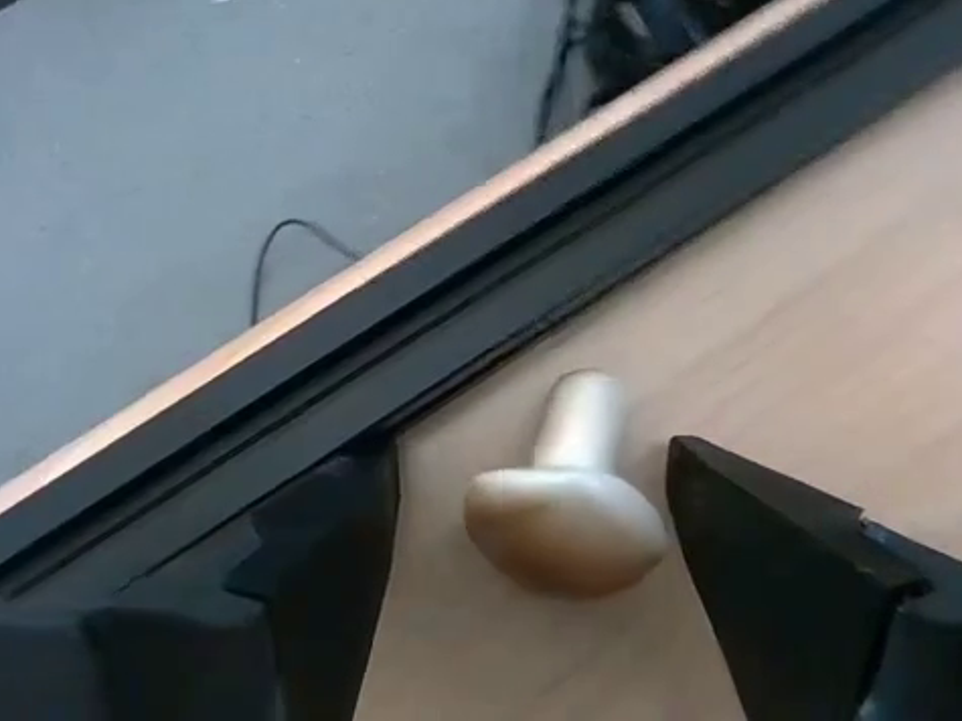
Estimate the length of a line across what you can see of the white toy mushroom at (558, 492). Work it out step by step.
Actual size ≈ 2.3 cm
Edges: (467, 523), (617, 474)
Size in pixels = √((617 − 467)² + (523 − 474)²) = 158 px
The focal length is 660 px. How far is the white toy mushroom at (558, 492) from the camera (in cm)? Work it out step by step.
Distance from the camera = focal length × actual size ÷ size in pixels = 660 × 2.3 ÷ 158 = 9.6 cm
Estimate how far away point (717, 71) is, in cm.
11.1
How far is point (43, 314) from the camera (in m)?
1.062
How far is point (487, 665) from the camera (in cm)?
10.7
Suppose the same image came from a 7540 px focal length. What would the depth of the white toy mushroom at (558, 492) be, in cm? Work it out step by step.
Distance from the camera = focal length × actual size ÷ size in pixels = 7540 × 2.3 ÷ 158 = 109.8 cm
